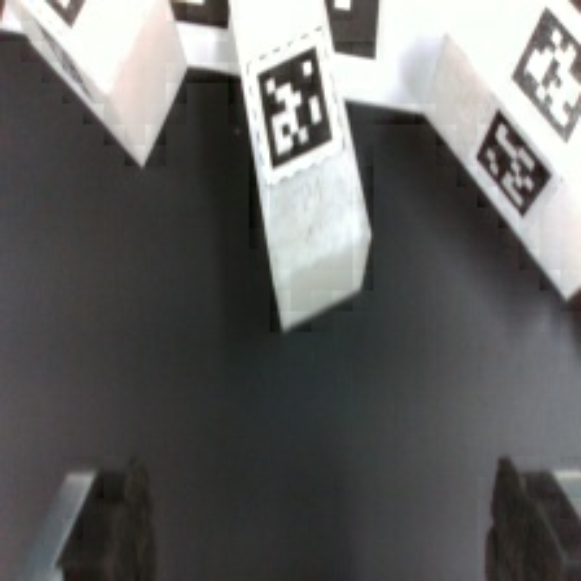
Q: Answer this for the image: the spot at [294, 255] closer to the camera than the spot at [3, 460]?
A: Yes.
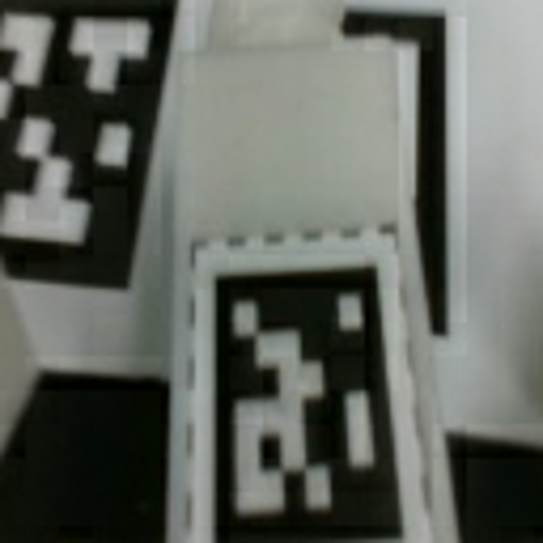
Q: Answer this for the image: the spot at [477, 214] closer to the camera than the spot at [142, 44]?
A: Yes.
